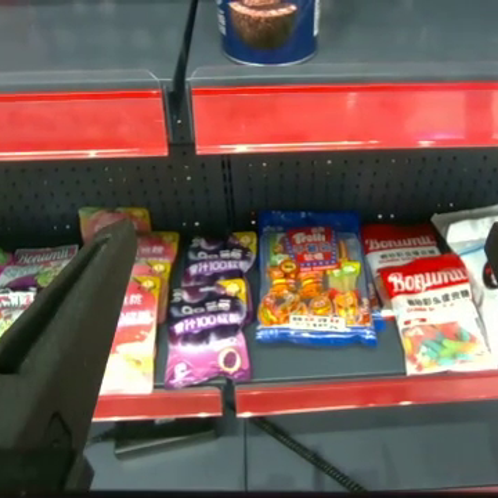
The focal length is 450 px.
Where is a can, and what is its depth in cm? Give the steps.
Position in the image: (267, 26)
Edges: (220, 32), (317, 32)
Apparent size = 317 - 220 = 97 px
True size ≈ 6.1 cm
Distance = focal length × true size / apparent size = 450 × 6.1 / 97 = 28.3 cm
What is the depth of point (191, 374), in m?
0.566
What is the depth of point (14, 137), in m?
0.278
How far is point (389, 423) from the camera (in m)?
0.926
